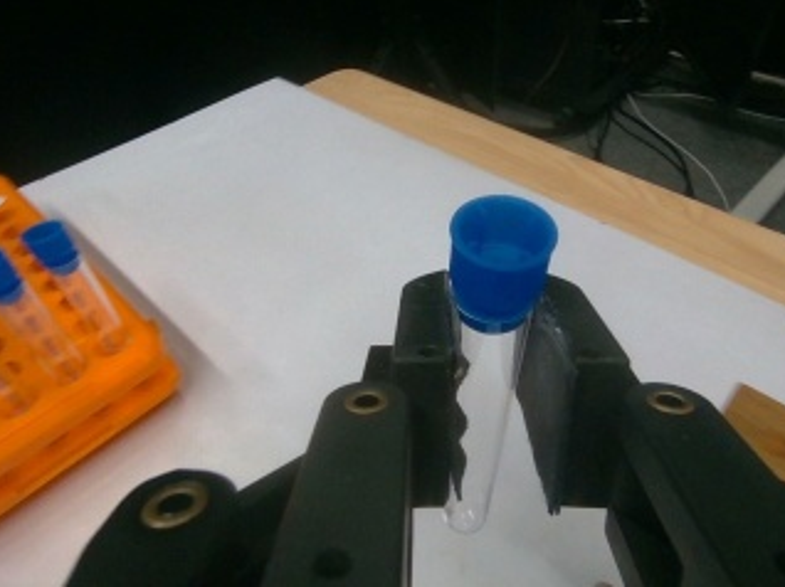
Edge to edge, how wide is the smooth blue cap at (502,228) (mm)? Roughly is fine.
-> 12 mm
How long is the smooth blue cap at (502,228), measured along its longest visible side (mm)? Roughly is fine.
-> 18 mm
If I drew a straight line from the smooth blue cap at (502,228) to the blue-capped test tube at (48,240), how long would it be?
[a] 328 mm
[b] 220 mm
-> [b] 220 mm
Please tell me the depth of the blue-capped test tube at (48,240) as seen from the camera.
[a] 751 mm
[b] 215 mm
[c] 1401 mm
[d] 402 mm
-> [b] 215 mm
